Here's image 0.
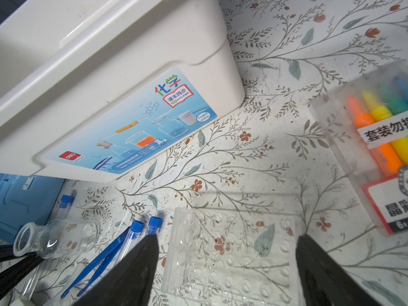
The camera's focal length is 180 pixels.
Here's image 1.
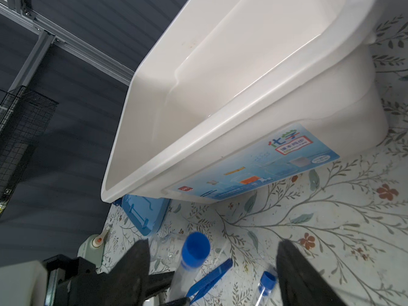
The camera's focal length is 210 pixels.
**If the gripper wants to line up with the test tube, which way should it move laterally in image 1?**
right

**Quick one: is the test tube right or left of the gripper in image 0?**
left

